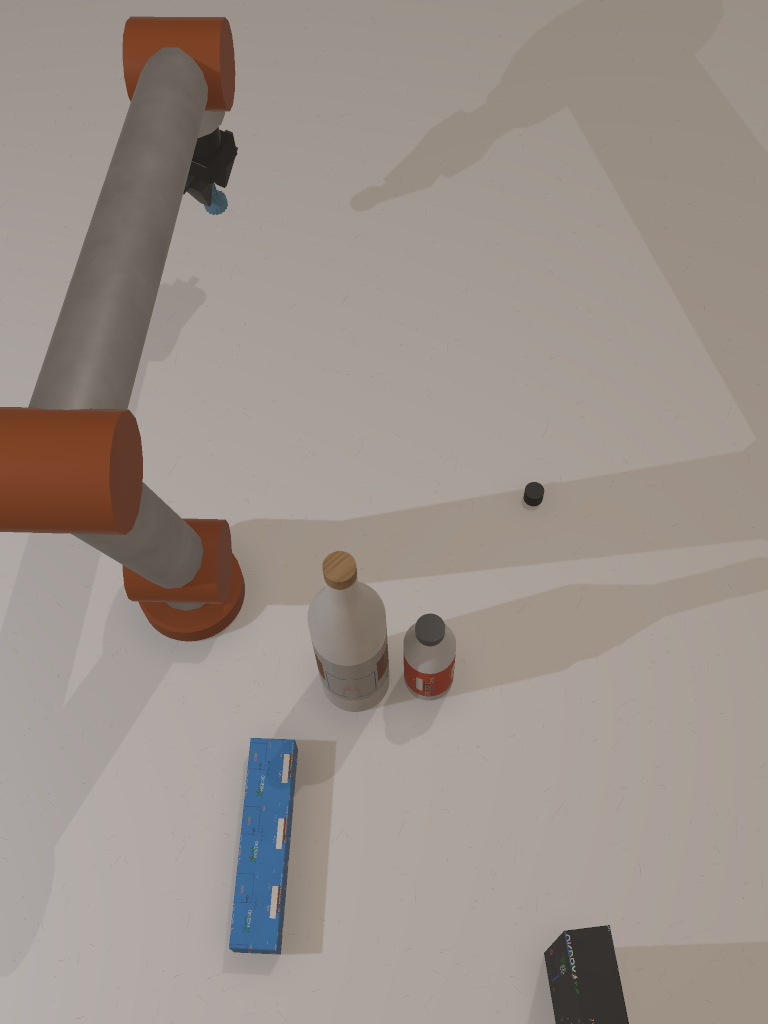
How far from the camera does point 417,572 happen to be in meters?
1.31

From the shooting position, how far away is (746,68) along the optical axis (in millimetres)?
1672

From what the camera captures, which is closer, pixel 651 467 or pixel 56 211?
pixel 651 467

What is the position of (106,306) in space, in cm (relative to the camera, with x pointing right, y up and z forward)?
(-22.0, 16.3, 88.7)

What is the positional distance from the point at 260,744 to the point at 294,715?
65mm

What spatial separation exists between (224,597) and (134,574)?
0.10 metres

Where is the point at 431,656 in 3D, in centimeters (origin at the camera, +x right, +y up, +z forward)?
(4.8, -14.6, 113.2)

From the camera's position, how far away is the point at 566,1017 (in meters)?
1.00

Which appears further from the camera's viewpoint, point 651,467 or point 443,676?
point 651,467

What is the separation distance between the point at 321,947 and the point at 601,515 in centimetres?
57.9

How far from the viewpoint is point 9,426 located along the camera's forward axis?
787 millimetres

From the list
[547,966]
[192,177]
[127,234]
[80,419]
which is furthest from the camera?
[192,177]

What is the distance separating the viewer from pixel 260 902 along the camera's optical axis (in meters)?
1.11

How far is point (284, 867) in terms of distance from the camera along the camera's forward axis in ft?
3.69

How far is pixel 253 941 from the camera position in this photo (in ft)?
3.57

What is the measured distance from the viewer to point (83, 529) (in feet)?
2.64

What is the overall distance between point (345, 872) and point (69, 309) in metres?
0.63

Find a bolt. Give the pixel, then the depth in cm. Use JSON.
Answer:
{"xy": [217, 202], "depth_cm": 136.2}
